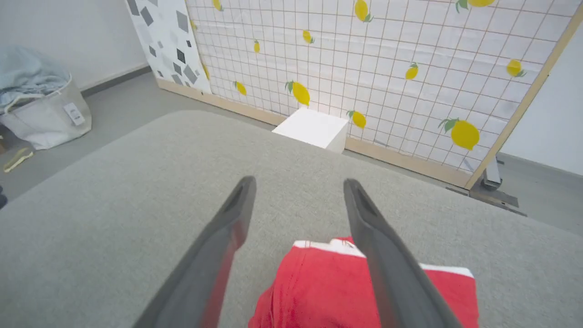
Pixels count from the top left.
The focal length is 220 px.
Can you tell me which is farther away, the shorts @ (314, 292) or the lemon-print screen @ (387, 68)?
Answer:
lemon-print screen
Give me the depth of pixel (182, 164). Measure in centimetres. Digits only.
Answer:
36.7
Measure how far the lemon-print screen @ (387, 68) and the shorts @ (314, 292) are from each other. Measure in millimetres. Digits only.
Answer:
706
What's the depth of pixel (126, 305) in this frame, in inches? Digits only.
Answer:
8.4
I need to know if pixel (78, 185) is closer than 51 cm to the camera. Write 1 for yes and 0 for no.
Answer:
1
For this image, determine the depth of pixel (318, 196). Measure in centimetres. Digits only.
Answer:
30.5
